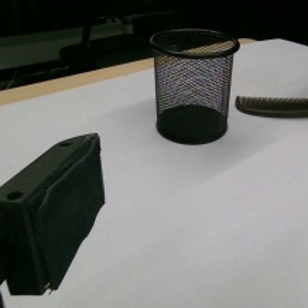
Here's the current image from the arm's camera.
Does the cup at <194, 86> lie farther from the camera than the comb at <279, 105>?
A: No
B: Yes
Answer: A
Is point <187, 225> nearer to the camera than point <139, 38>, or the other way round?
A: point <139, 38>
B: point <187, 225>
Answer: B
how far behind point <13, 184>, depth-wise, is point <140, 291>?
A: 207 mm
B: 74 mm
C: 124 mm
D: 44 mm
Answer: C
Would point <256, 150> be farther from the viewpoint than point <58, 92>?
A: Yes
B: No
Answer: B
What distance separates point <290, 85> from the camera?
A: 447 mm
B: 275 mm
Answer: A
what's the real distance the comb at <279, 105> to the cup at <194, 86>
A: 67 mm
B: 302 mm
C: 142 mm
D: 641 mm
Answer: C
